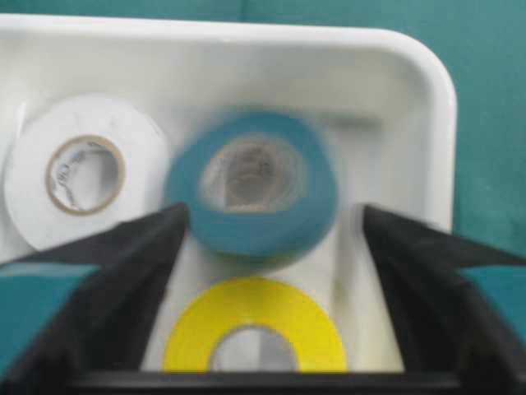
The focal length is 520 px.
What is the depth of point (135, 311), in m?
0.135
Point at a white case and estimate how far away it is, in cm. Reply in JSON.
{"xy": [247, 33], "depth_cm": 19.8}
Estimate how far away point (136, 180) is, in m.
0.217
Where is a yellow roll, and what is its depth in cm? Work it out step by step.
Pixel: (254, 299)
Opposite edges: (175, 323), (334, 324)
Apparent size = √((334 − 175)² + (324 − 323)²) = 159 px
Actual size ≈ 6.3 cm
Depth = focal length × actual size / apparent size = 520 × 6.3 / 159 = 20.6 cm
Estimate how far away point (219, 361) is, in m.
0.214
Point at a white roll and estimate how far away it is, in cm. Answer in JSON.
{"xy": [122, 123], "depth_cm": 22.4}
